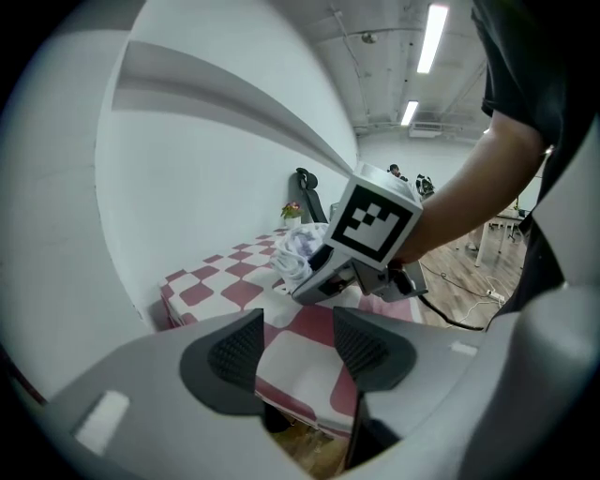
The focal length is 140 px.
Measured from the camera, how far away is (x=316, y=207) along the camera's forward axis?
1072 mm

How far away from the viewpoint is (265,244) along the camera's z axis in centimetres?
57.6

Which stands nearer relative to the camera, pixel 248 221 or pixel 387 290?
pixel 387 290

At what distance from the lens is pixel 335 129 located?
1603 millimetres

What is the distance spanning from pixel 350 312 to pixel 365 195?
84 millimetres

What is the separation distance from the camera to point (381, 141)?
140.27 inches

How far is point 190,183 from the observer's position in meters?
0.434

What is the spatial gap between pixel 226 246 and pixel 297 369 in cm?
58.6

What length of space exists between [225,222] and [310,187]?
2.575 feet

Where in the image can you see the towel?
(298, 252)

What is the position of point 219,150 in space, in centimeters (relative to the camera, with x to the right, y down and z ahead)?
(-35.1, -39.2, 51.6)

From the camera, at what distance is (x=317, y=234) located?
291 mm

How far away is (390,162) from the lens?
357.5cm

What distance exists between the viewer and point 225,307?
0.227 m

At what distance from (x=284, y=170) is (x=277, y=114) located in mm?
374

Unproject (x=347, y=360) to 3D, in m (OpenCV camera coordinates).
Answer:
(0.031, 0.079, 0.072)

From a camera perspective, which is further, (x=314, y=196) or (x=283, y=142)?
(x=314, y=196)

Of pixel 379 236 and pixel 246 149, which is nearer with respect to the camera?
pixel 379 236
